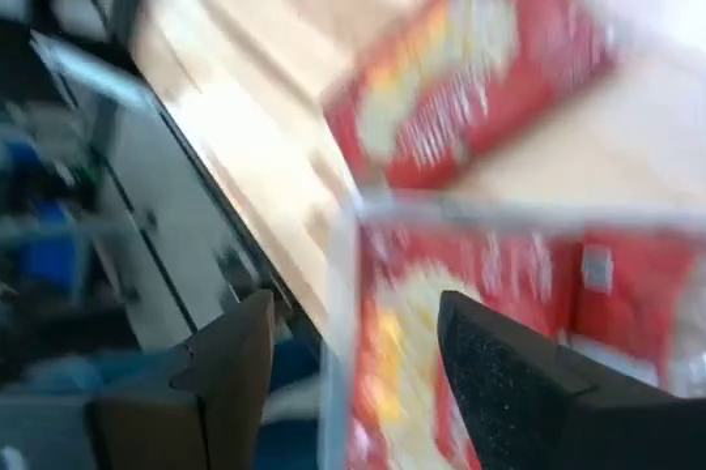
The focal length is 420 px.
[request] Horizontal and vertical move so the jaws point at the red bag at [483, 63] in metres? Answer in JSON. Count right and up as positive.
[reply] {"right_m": 0.080, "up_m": 0.064}
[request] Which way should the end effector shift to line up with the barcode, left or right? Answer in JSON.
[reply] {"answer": "right"}
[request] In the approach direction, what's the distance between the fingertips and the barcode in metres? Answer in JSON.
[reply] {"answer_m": 0.066}
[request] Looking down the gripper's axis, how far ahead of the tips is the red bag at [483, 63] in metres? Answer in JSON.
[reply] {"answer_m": 0.151}
